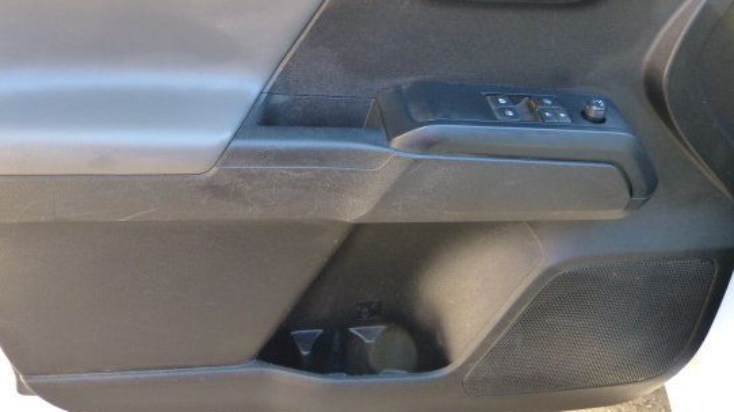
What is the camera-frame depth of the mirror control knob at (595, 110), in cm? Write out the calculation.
Opposite edges: (595, 97), (595, 123)
Physical size across the line of sight ≈ 2.4 cm
Apparent size = 123 − 97 = 26 px
Focal length ≈ 630 px
Depth = focal length × physical size ÷ apparent size = 630 × 2.4 ÷ 26 = 58.2 cm
